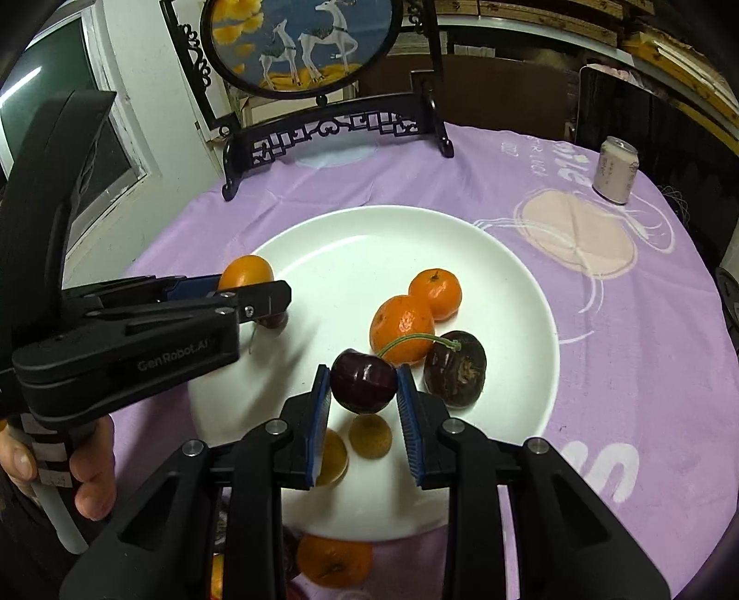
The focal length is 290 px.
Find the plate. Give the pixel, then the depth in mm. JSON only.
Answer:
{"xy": [351, 231], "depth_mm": 257}

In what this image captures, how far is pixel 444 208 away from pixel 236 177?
0.368 m

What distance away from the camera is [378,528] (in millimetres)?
106

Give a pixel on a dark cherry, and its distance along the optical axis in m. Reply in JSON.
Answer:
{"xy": [364, 381], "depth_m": 0.114}

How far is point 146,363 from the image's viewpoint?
62 millimetres

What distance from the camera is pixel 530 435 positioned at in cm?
11.9

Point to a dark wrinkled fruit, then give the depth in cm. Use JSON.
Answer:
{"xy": [455, 369], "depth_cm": 14.7}

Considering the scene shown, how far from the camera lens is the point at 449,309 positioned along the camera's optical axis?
18.6 cm

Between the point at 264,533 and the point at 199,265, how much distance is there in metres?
0.344

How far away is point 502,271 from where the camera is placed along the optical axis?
0.197 meters

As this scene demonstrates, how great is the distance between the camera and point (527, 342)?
0.538 feet

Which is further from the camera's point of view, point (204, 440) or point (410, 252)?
point (410, 252)

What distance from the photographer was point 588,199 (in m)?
0.281

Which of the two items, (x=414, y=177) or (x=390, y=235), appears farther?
(x=414, y=177)

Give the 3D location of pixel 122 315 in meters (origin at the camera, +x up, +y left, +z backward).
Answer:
(-0.004, 0.077, -0.065)

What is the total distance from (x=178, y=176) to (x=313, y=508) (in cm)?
142.7

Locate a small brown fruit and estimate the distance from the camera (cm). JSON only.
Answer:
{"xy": [371, 436], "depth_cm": 14.3}

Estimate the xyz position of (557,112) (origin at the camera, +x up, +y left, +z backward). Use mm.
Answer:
(679, -684, -669)

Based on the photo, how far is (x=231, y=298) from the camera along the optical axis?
107 mm

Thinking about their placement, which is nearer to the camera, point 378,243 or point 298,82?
point 378,243

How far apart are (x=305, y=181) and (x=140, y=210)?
3.501ft
